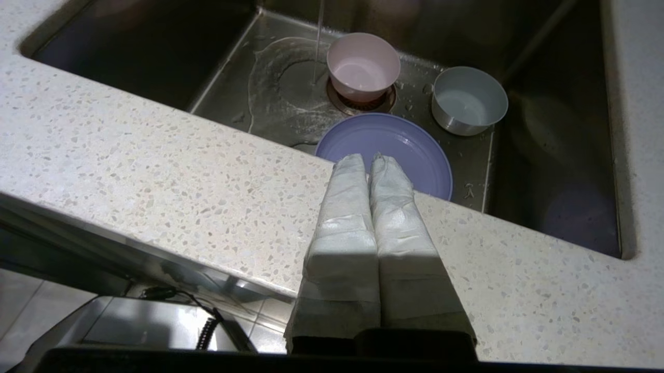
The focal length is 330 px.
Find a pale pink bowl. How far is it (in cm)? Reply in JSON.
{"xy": [363, 57], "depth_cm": 58.5}
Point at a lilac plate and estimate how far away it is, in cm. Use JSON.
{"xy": [370, 133], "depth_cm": 52.0}
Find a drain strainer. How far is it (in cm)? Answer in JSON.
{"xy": [351, 108], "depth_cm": 56.9}
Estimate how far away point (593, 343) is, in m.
0.201
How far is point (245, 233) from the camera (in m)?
0.210
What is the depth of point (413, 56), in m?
0.628
